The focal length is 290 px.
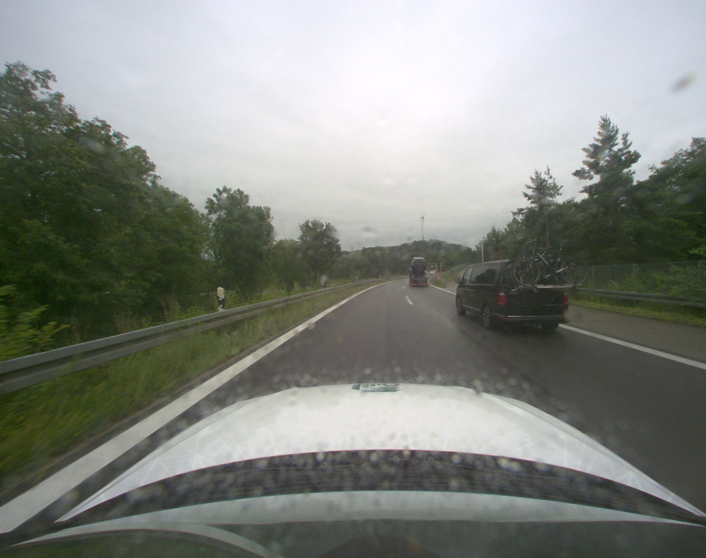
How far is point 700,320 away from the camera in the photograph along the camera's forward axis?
7.88m

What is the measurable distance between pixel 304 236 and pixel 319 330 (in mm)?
29674

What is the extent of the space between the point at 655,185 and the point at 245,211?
30505mm

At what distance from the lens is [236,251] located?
29375 millimetres

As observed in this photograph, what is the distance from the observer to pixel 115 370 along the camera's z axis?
430 centimetres

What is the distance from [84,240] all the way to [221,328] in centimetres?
557

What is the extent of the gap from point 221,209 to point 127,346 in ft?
89.3

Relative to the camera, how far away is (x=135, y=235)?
10.8 m

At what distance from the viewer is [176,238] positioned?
57.5ft

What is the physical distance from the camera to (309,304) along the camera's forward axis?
12594mm

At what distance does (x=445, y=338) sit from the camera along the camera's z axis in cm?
689

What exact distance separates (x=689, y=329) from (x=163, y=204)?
22.4 meters

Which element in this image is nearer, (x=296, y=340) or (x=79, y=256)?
(x=296, y=340)

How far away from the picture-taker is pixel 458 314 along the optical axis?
11.0 m

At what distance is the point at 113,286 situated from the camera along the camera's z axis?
30.3ft

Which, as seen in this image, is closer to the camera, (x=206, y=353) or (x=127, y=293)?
(x=206, y=353)

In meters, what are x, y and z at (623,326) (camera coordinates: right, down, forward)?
(7.75, 1.35, 7.79)

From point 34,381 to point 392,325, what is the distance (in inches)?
283

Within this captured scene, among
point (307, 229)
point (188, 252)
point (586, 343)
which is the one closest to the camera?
point (586, 343)

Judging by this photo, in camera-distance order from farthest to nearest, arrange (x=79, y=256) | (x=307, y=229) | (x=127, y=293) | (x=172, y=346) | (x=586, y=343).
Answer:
1. (x=307, y=229)
2. (x=127, y=293)
3. (x=79, y=256)
4. (x=586, y=343)
5. (x=172, y=346)

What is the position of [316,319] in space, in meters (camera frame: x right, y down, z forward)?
(-1.20, 1.38, 10.14)

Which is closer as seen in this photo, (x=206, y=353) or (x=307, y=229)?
(x=206, y=353)

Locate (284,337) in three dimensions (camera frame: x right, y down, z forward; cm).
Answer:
(-166, 141, 733)
